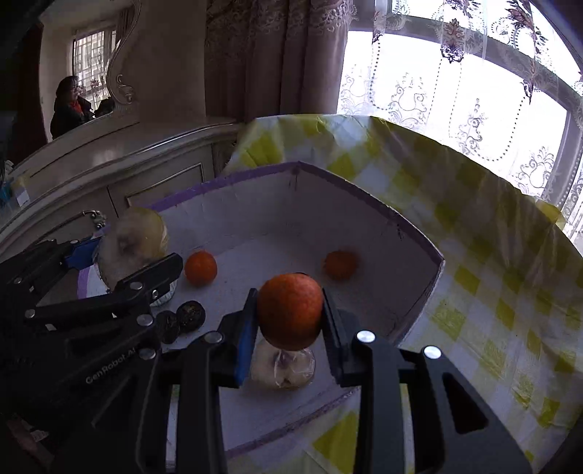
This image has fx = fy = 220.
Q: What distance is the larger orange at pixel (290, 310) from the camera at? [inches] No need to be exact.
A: 4 in
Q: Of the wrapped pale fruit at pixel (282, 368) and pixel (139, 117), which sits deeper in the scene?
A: pixel (139, 117)
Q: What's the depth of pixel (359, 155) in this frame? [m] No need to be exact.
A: 0.40 m
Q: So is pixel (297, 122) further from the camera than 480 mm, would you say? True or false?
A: false
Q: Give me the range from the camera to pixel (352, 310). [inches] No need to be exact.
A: 11 in
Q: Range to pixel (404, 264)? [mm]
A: 234 mm
